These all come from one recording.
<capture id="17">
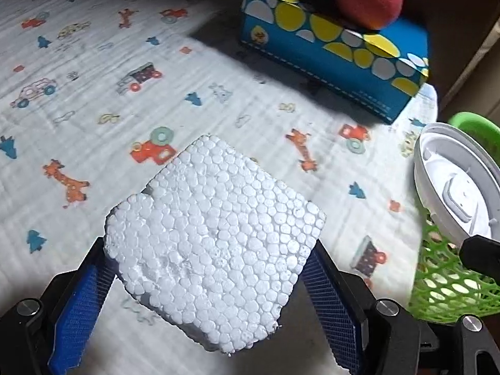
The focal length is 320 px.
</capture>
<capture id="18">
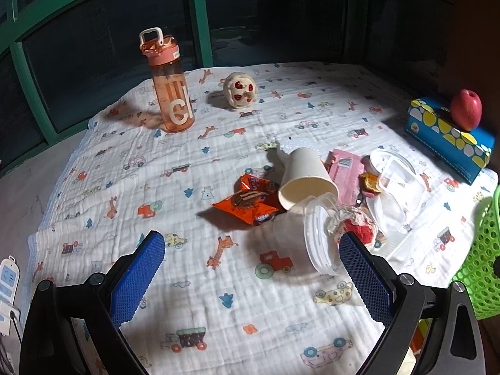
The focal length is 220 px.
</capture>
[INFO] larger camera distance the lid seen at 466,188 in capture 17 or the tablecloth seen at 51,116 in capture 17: The tablecloth
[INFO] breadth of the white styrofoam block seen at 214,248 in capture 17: 2.3 inches
